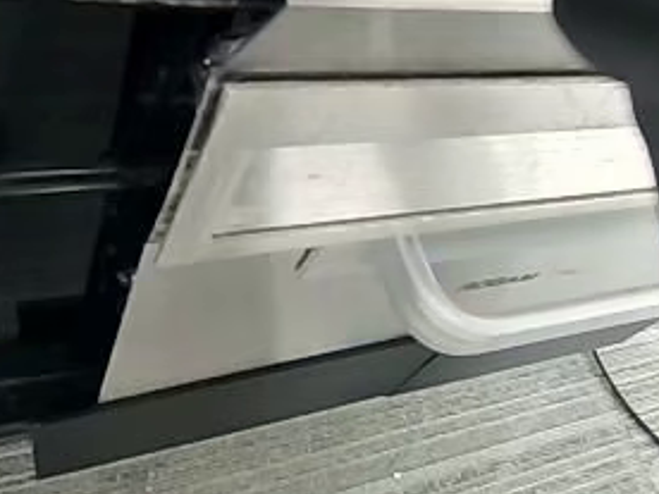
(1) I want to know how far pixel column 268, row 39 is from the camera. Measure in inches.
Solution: 4.5
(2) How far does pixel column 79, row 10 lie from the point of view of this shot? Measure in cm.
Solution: 10.0
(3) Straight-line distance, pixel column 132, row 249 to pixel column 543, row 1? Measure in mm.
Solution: 99
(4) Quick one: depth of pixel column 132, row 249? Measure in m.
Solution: 0.164
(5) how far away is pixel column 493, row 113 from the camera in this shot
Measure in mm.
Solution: 151
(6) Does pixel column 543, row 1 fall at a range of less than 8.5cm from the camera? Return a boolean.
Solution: false
